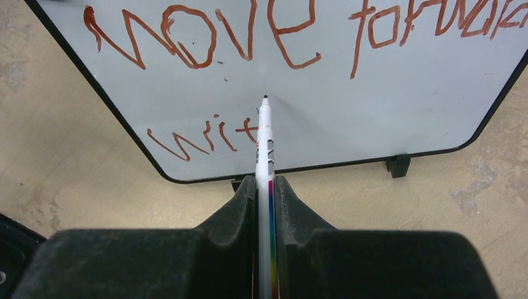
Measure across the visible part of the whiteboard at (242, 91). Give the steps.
True span ~ 29.7 cm
Opposite edges: (98, 91), (507, 91)
Span in pixels = 507 - 98 = 409 px
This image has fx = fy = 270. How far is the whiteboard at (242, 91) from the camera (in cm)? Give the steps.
Depth = focal length * true span / span in pixels = 270 * 29.7 / 409 = 19.6 cm
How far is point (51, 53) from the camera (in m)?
0.317
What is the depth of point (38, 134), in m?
0.311
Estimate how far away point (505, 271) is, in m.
0.277
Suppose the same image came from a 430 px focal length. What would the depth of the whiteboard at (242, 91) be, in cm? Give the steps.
Depth = focal length * true span / span in pixels = 430 * 29.7 / 409 = 31.2 cm
